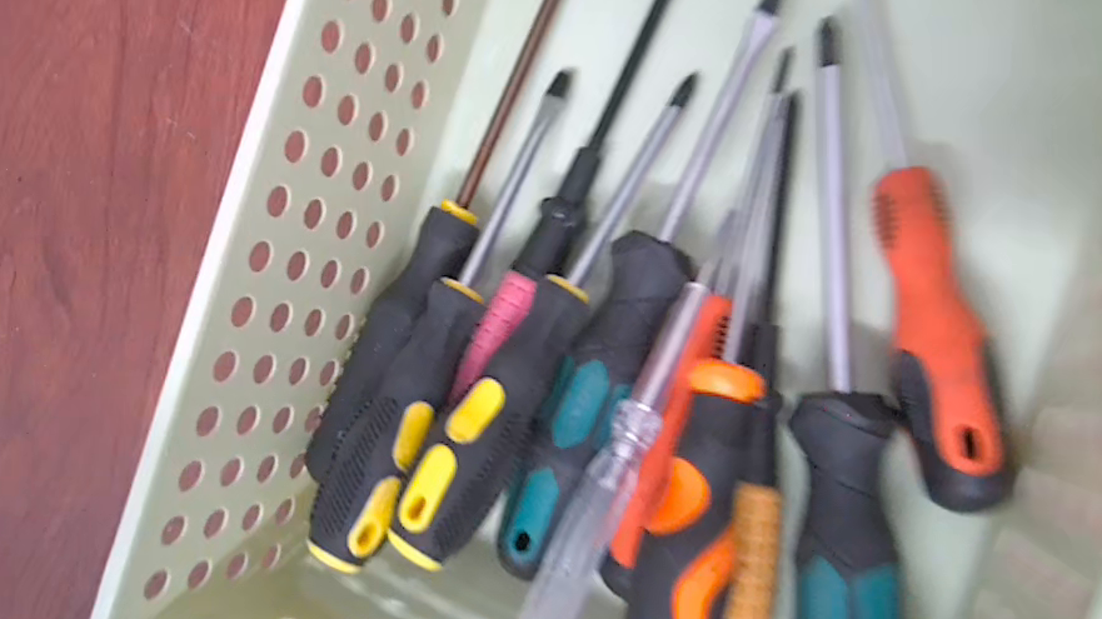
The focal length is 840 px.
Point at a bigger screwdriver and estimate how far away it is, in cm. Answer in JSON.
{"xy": [651, 266], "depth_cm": 24.3}
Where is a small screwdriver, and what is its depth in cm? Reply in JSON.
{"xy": [384, 439], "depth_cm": 24.4}
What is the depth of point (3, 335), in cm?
35.6
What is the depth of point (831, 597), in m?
0.210
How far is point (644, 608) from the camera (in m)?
0.211
